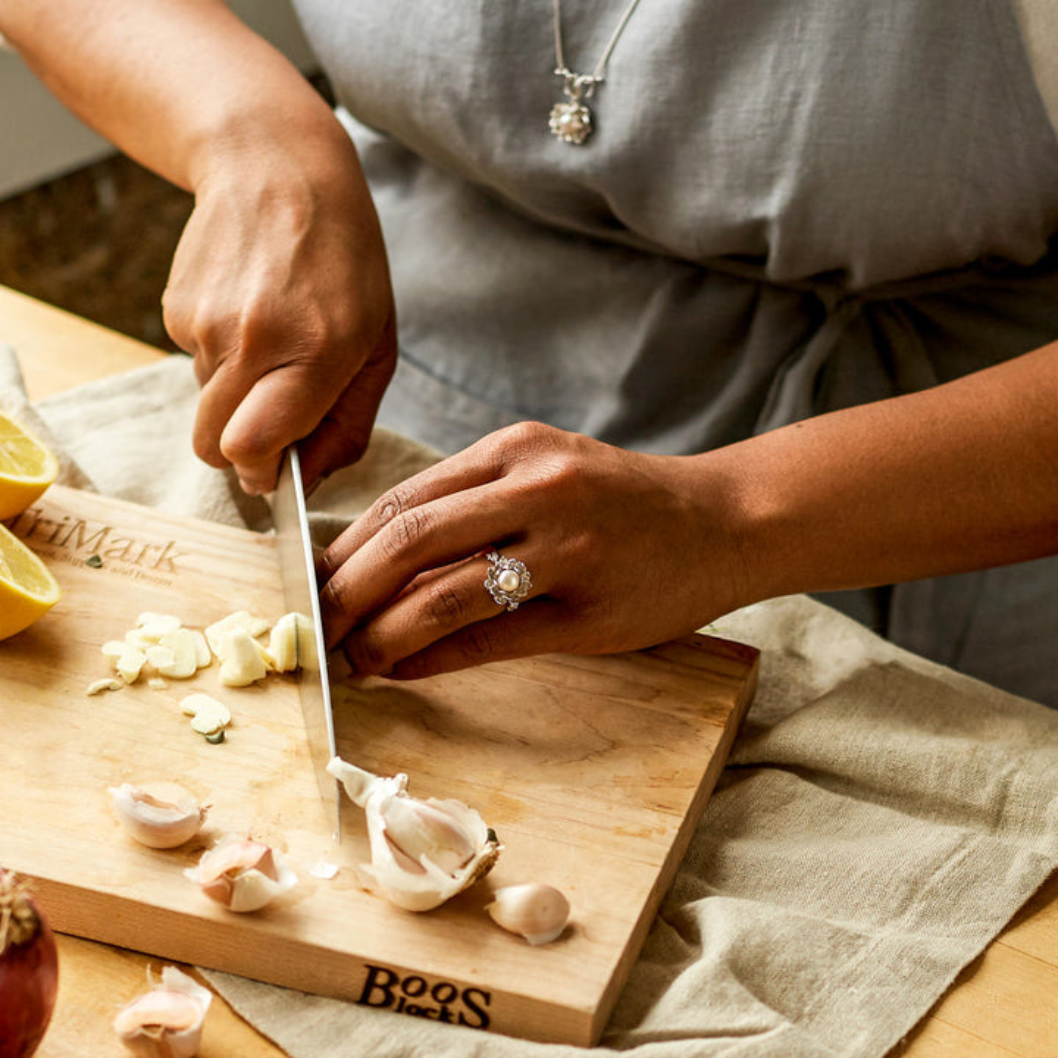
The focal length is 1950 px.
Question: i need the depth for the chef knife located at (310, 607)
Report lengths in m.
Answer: 0.811

